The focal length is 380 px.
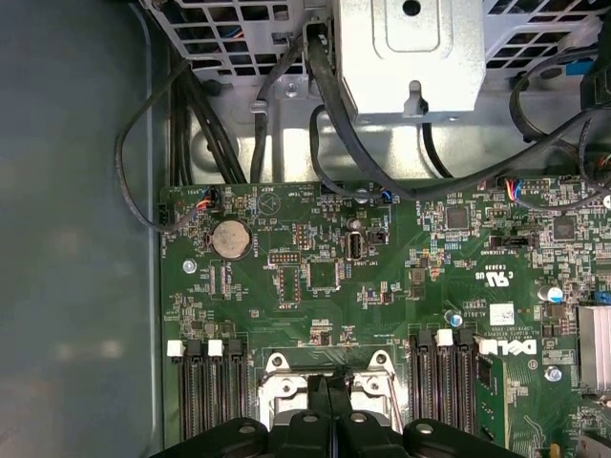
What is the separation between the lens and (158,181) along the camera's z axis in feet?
0.680

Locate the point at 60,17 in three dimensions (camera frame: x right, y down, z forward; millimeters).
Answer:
(-86, -77, 132)

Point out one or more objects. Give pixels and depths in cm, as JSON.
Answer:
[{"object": "board", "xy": [314, 286], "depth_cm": 20.6}]

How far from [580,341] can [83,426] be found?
9.40 inches

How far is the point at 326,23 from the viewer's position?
14.8 cm

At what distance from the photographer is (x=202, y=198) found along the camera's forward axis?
188 mm

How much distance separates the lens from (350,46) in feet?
0.415

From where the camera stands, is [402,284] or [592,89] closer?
[592,89]

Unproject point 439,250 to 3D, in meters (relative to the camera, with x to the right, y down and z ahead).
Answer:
(0.074, 0.009, 0.206)

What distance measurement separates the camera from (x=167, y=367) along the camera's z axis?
202 mm

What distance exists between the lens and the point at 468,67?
0.125 m

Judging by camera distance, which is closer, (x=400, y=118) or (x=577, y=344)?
(x=400, y=118)

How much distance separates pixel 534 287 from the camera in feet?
0.670

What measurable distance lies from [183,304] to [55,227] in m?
0.091

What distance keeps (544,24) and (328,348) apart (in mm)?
188

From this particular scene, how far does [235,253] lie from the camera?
0.200 metres

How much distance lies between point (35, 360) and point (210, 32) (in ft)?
0.484
